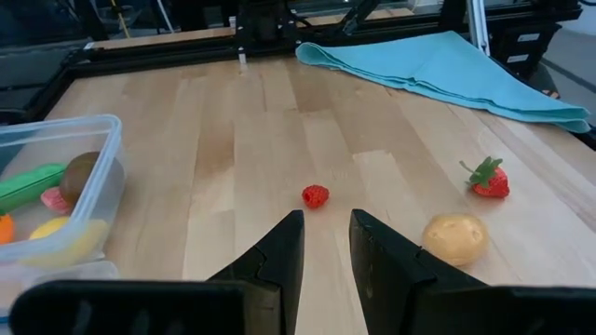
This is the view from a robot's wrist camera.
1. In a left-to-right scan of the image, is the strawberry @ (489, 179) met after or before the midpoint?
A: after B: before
A
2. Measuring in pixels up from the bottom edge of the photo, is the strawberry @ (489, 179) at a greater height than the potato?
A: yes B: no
A
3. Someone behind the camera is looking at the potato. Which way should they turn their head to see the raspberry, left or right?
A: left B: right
A
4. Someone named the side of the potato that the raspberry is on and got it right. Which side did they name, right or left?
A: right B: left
B
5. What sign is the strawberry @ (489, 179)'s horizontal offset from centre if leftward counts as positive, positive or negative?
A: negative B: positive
A
